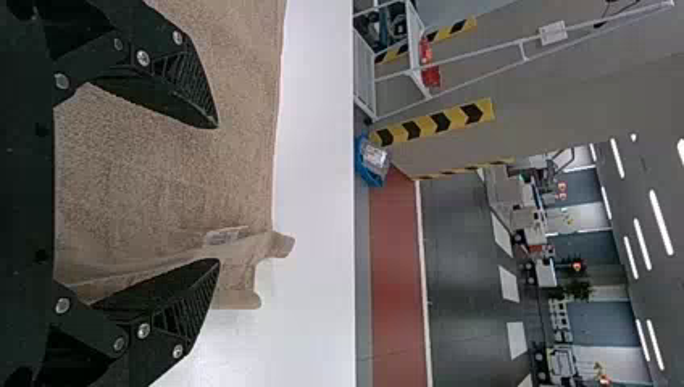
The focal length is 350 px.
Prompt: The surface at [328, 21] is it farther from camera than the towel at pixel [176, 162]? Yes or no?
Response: yes

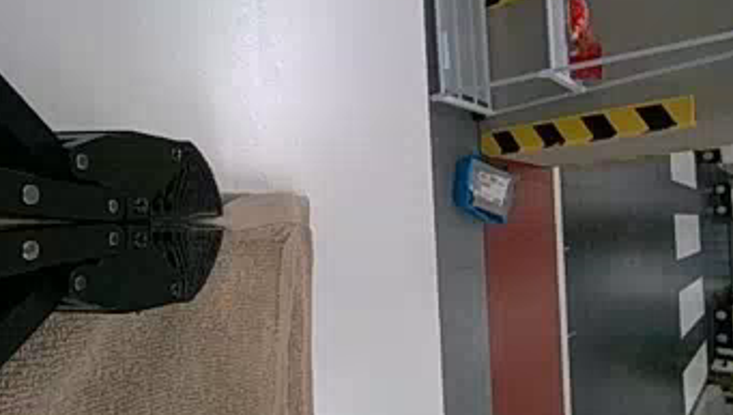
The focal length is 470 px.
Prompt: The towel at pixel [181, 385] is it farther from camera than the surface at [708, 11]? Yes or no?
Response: no

